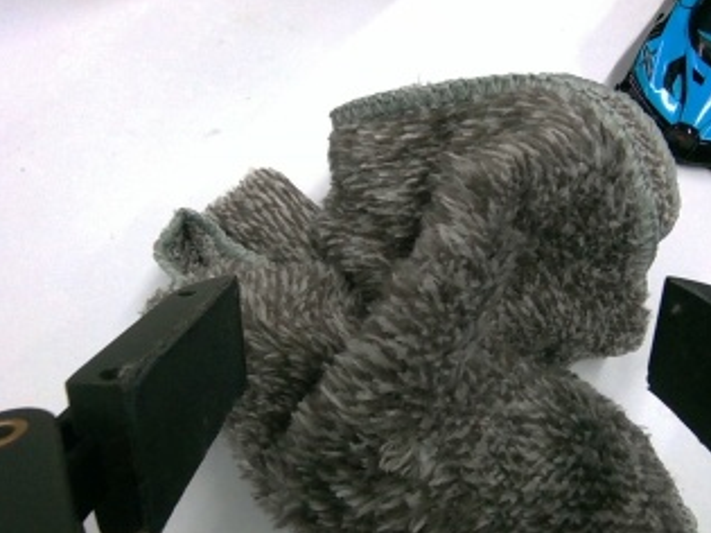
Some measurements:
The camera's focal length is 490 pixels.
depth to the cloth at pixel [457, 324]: 7.8 cm
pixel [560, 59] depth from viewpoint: 21.5 cm
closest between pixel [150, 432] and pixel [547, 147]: pixel [150, 432]
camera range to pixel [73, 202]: 19.4 cm
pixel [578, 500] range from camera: 8.7 cm
